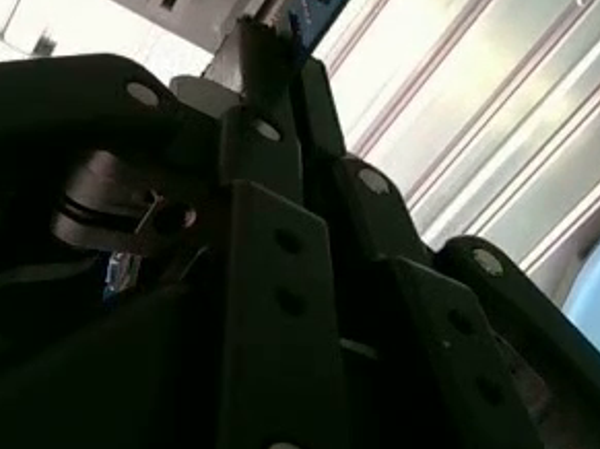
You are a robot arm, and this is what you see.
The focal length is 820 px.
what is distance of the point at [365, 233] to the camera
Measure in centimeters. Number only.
11.7
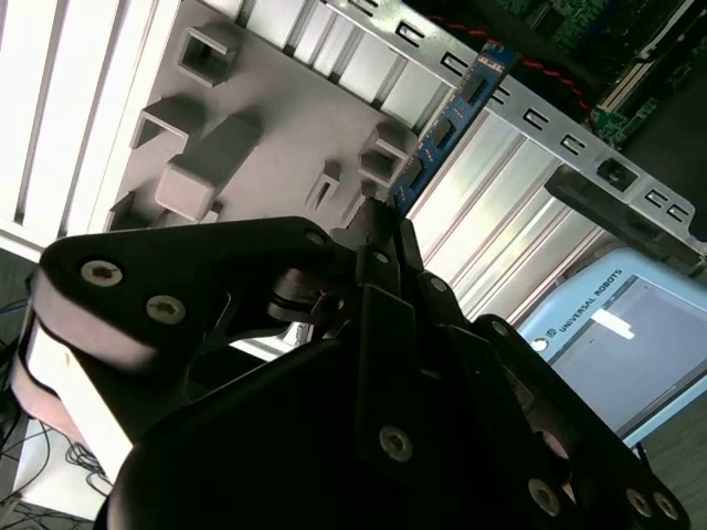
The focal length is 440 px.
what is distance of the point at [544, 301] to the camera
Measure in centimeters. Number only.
41.3
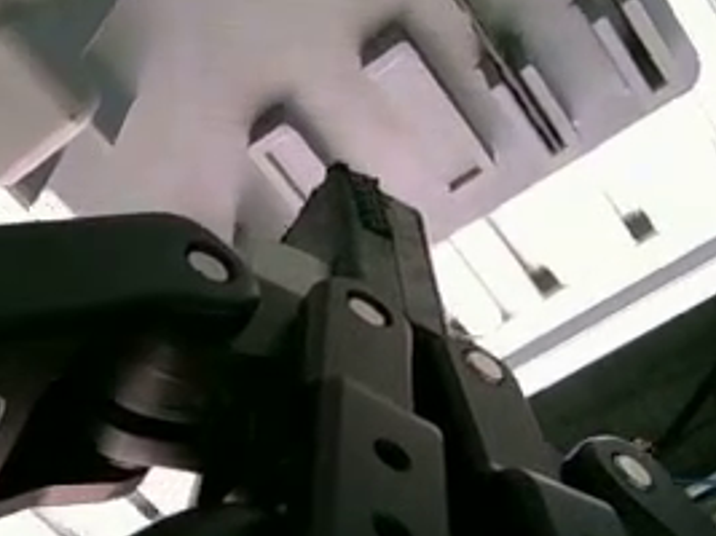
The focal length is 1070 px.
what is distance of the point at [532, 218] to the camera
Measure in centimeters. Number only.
39.4
